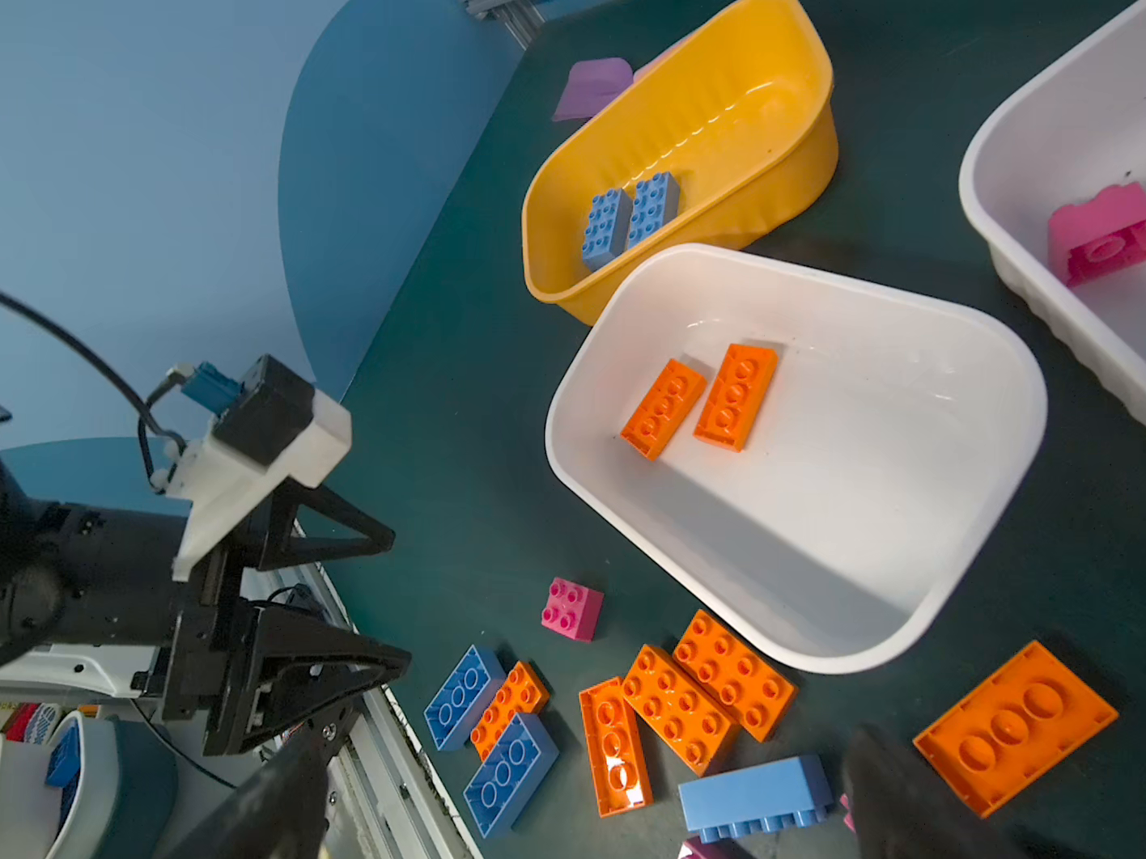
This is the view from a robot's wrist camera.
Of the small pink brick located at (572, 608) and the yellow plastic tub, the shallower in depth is the small pink brick.
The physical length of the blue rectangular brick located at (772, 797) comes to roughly 2.7 in.
